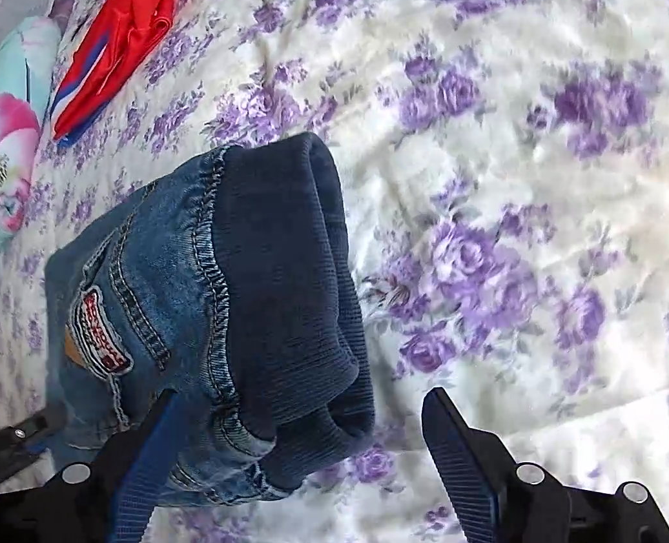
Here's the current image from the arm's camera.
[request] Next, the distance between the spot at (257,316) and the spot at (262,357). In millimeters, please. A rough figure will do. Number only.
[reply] 13
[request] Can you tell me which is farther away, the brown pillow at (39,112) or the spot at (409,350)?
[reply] Not in this picture.
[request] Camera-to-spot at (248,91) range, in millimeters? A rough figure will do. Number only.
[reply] 228
